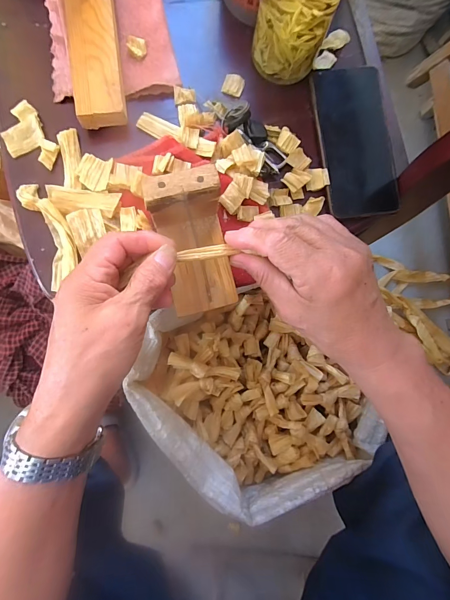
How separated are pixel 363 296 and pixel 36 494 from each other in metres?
0.25

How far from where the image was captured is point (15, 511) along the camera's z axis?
0.20m

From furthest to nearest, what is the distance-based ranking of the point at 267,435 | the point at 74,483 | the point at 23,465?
1. the point at 267,435
2. the point at 74,483
3. the point at 23,465

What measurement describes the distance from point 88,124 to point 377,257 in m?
0.68

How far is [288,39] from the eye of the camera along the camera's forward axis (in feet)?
0.99

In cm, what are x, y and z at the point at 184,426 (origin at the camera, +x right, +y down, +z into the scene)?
(-4.5, 14.0, 35.7)

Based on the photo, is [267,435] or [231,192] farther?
[267,435]

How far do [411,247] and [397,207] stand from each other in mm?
523

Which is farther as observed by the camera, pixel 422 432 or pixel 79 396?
pixel 422 432

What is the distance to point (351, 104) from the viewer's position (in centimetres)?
34.6

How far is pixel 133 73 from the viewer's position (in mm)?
338

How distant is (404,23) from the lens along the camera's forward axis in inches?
30.85

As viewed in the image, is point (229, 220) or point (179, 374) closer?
point (229, 220)

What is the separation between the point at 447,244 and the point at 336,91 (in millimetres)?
611

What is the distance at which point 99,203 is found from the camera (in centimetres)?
30.8

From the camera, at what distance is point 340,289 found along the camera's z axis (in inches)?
8.12

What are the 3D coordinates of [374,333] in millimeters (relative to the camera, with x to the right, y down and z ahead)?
(105, 24, 227)

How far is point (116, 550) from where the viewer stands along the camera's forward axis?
393 mm

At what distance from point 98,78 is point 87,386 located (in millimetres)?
297

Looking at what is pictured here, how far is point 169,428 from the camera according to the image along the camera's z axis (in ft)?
1.13

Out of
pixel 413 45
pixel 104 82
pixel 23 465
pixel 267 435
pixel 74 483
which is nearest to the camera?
pixel 23 465

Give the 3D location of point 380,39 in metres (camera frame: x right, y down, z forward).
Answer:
(0.388, -0.648, 0.800)

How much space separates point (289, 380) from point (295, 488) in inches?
4.58
